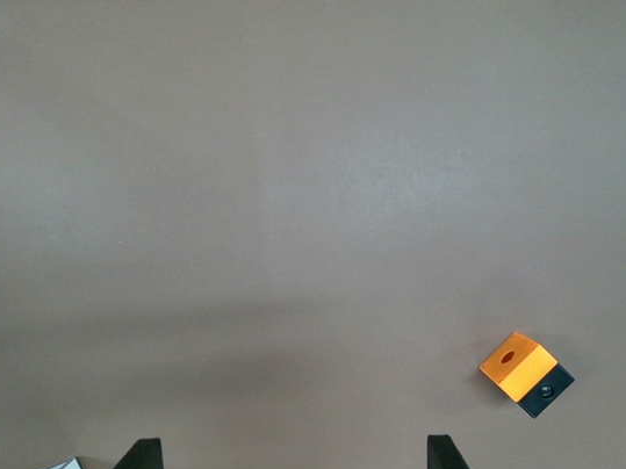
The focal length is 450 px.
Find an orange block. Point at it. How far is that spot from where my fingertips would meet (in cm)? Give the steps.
Where the fingertips would meet: pixel (296, 444), depth ~ 16.4 cm
Orange block: pixel (517, 366), depth ~ 54.8 cm
Forward = object depth - fingertip depth = 54.8 - 16.4 = 38.4 cm
Right of the fingertips ~ 24.5 cm
Down from the fingertips ~ 4.5 cm
Distance = sqrt(forward**2 + right**2 + down**2) = sqrt(38.4**2 + 24.5**2 + 4.5**2) = 45.8 cm
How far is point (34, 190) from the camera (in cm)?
59.7
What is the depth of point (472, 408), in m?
0.626
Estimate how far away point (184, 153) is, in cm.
58.9
